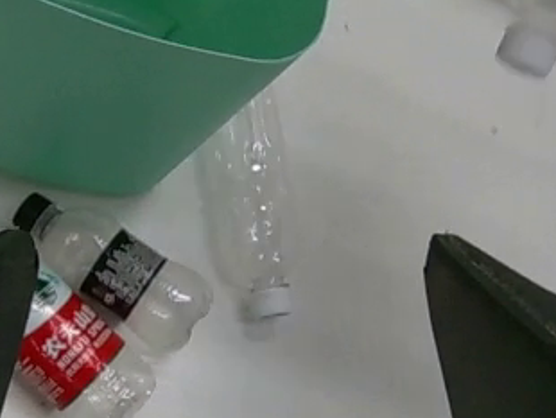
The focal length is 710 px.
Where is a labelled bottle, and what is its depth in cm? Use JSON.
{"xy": [160, 296], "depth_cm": 50.4}
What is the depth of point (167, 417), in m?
0.53
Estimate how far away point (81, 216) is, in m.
0.52
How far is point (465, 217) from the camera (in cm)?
72.4
